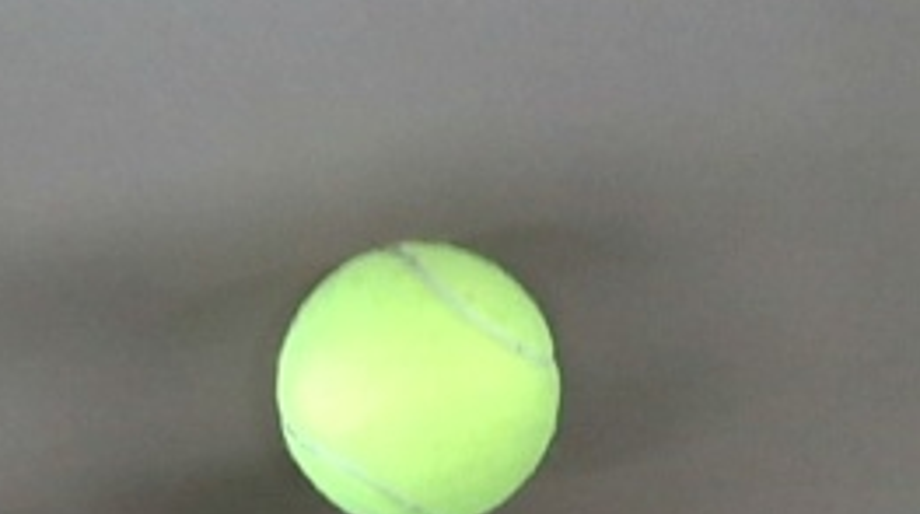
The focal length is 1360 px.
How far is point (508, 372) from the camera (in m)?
0.300
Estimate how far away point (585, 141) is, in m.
0.338
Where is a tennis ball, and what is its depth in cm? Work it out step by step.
Pixel: (418, 386)
Edge pixels: (278, 386), (557, 386)
Span in pixels = 557 − 278 = 279 px
Actual span ≈ 6.3 cm
Distance from the camera = focal length × actual span / span in pixels = 1360 × 6.3 / 279 = 30.7 cm
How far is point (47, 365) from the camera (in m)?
0.347
